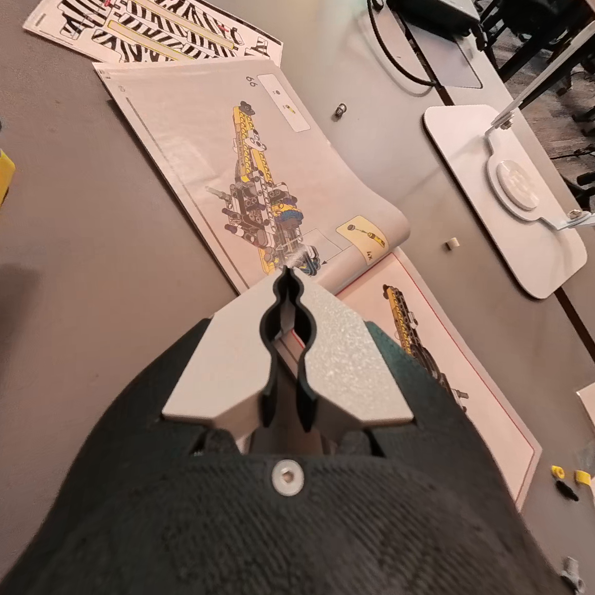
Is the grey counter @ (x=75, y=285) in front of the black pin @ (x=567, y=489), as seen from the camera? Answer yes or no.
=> yes
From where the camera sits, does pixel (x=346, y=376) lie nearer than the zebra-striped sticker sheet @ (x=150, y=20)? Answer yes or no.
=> yes
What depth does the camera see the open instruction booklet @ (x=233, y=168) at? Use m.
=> 0.165 m
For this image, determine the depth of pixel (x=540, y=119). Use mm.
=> 2402 mm
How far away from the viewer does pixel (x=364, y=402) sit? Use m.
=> 0.069 m
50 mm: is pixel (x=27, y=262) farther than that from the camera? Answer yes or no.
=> yes
